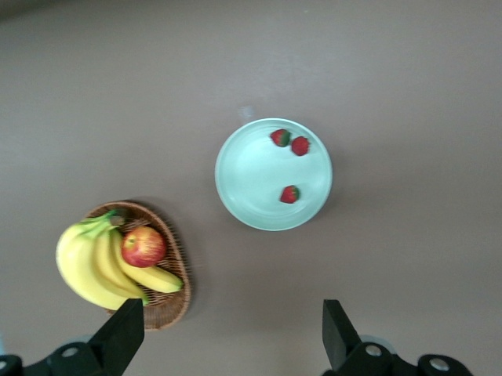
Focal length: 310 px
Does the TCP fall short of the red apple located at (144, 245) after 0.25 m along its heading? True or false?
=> True
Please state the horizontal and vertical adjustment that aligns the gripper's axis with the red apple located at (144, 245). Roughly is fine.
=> 18 cm left, then 7 cm down
